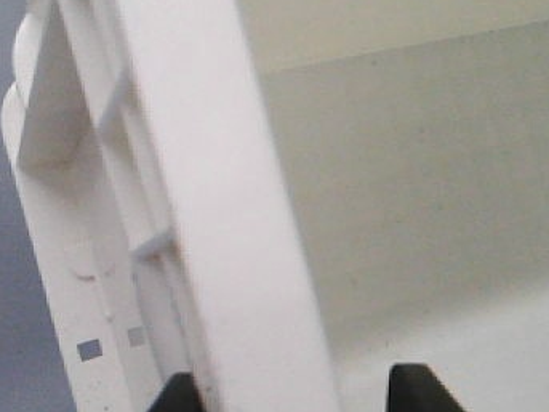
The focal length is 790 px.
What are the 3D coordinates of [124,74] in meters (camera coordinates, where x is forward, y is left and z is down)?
(0.102, 0.019, -0.017)

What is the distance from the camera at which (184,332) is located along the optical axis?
0.10 m

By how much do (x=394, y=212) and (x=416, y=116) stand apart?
4.5 cm

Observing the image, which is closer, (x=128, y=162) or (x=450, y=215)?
(x=128, y=162)

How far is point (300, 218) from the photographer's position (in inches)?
13.19

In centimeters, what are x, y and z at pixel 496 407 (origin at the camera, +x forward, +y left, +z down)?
(33.6, -9.6, 8.7)

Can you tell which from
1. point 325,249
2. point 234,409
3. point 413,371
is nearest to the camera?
point 234,409

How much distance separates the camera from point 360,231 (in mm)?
330

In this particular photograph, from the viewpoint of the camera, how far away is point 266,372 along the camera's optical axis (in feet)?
0.30

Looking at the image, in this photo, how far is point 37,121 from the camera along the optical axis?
0.815 ft

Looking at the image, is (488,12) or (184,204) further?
(488,12)

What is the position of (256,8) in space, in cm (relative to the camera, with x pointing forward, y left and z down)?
(25.4, 0.6, -6.3)

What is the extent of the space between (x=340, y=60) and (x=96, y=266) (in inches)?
5.33

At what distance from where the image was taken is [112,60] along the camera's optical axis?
107mm

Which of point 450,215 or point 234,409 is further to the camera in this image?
point 450,215

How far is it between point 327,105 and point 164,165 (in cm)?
24.4

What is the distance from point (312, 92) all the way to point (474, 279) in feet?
0.36

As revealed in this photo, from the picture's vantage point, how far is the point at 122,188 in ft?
0.44

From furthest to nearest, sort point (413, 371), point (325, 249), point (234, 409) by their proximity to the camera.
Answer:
point (325, 249)
point (413, 371)
point (234, 409)

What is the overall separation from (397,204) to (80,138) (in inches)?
5.27

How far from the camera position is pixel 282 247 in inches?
3.80

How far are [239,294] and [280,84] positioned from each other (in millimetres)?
241

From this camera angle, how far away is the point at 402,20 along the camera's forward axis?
31.2 cm
